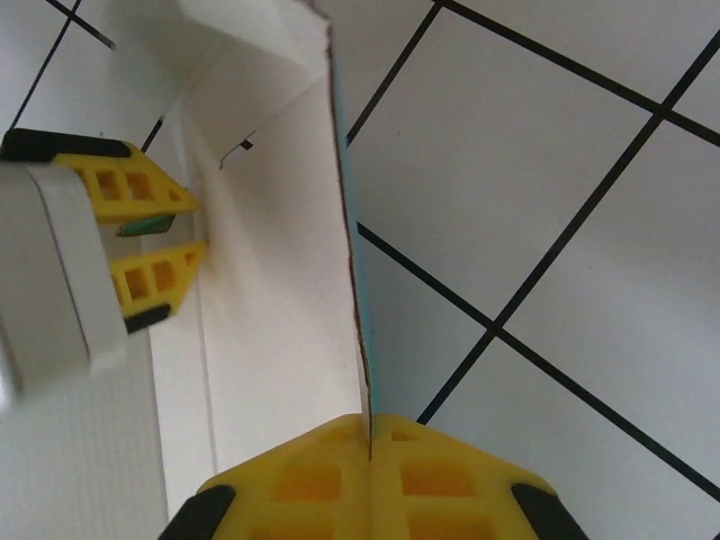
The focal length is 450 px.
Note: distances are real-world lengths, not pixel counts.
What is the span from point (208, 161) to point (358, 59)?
88 mm

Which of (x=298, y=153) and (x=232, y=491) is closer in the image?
(x=232, y=491)

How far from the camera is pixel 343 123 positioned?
19.8cm

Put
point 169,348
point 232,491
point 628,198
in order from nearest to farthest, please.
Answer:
point 232,491 < point 628,198 < point 169,348

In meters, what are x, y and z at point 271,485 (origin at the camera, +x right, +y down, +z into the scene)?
(-0.013, 0.031, 0.065)

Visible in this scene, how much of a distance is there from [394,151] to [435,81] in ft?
0.111

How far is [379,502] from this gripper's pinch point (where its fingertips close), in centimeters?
3.4

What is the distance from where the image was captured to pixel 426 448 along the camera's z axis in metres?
0.073

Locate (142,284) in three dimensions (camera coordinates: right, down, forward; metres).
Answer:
(-0.080, 0.003, 0.163)

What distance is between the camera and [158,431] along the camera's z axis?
23.4 cm

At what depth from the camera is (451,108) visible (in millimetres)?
186

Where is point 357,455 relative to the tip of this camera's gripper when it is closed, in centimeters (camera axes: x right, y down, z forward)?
(-0.2, -0.5, -2.1)

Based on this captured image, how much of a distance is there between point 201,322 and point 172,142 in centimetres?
9.6

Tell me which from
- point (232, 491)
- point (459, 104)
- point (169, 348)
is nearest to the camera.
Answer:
point (232, 491)

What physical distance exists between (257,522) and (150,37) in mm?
266

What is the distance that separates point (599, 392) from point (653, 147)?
0.092 m

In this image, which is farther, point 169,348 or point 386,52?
point 169,348

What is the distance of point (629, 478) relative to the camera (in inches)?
6.23

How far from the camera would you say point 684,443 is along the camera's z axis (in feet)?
0.503

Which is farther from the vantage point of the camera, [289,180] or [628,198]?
[289,180]

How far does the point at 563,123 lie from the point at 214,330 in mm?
182

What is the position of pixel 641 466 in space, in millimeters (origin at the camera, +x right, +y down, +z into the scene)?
(101, 68, 157)

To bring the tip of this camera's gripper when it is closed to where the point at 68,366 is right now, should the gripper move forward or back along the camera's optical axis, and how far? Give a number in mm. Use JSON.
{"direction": "forward", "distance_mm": 36}

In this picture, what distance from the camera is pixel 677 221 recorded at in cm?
15.7

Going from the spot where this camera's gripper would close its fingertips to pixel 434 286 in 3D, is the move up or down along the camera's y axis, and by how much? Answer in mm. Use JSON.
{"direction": "up", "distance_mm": 30}

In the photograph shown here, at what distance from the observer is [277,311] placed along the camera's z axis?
0.207 metres

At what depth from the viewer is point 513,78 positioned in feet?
0.585
